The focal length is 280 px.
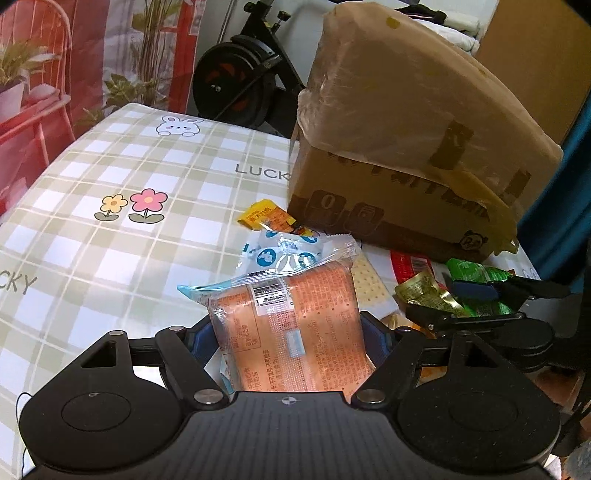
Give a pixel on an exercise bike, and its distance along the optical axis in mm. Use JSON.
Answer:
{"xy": [240, 78], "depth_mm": 1005}

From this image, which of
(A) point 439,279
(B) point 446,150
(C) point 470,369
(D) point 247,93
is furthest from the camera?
(D) point 247,93

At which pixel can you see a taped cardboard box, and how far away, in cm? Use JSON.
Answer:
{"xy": [403, 155], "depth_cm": 20.5}

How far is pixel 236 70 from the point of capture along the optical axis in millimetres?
992

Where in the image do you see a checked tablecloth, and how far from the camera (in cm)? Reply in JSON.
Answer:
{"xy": [122, 207], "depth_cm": 23.4}

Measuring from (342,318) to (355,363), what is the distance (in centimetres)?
2.2

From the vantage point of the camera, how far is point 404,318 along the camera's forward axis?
0.229m

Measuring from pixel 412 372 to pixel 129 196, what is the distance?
0.278 m

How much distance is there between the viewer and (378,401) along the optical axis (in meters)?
0.057

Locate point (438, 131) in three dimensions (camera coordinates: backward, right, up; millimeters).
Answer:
(-183, 117, 90)

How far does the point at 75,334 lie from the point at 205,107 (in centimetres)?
129.5

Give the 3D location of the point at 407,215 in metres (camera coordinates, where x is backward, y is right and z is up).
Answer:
(-0.256, 0.116, 0.030)

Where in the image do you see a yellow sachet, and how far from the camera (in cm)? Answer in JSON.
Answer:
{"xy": [268, 216], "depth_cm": 26.6}

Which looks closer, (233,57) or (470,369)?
(470,369)

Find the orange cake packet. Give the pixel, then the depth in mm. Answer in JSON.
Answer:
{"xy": [292, 329], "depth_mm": 116}

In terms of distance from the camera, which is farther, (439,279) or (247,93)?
(247,93)

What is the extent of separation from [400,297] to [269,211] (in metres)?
0.152

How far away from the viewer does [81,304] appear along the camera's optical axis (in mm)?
163

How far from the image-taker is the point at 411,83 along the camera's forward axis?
153 mm

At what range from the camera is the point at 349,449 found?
42mm

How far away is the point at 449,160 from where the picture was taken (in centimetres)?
20.3

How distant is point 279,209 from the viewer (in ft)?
0.907
